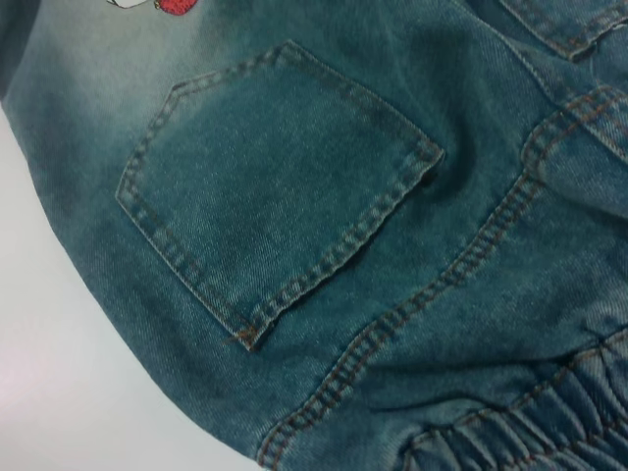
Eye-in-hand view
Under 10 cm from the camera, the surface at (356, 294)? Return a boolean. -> false
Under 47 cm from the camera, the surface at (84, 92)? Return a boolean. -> true
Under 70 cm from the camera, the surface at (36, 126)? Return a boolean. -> true
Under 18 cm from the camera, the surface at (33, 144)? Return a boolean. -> false
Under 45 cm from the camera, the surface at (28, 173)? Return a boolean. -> true
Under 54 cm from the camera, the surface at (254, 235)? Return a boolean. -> true
